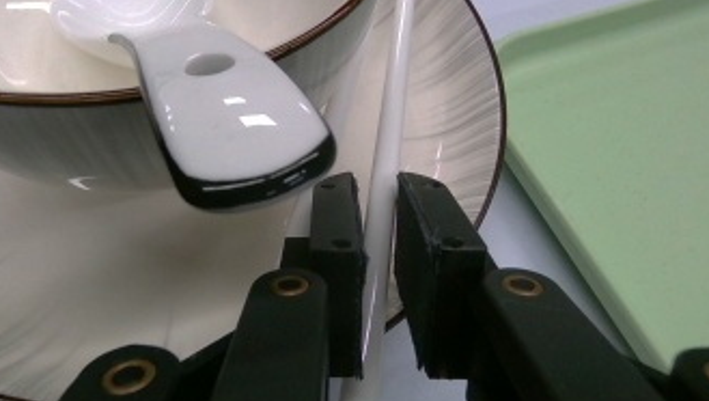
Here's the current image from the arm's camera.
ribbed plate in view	Yes.
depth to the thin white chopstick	12.1 centimeters.
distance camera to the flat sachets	Flat sachets not visible.
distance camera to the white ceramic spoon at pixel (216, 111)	5.1 centimeters.
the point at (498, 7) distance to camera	20.0 centimeters.
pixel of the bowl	(3, 14)
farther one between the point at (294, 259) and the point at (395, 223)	The point at (395, 223).
